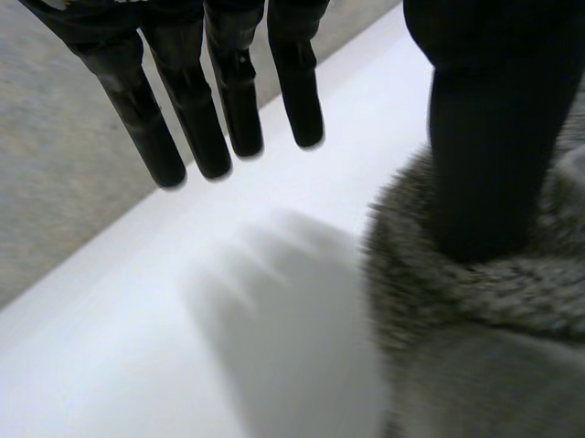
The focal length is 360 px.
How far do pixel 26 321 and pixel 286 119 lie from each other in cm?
38.8

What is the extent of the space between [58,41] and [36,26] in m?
0.023

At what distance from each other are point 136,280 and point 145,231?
0.096 m

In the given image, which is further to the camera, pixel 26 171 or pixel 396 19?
pixel 396 19

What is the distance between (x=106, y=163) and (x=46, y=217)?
0.102m

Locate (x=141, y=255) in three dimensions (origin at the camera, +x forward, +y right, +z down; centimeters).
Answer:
(38.4, -16.3, 3.6)

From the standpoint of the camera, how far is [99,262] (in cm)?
42.4

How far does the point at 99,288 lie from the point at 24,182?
7.54 inches

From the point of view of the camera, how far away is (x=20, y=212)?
447 millimetres

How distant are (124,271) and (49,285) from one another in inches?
5.84

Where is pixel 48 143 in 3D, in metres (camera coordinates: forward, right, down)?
(0.446, -0.306, -0.098)

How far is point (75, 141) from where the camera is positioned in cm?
45.9

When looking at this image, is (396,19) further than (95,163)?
Yes

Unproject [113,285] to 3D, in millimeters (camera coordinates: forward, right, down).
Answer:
(361, -182, 64)

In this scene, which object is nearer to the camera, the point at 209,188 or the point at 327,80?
the point at 209,188

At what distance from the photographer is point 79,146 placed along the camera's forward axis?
46.3cm

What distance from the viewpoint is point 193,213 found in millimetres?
400

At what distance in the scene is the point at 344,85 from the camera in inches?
18.52

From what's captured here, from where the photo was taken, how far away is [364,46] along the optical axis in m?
0.563

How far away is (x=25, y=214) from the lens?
45.0 cm

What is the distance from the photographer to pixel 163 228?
0.408 meters
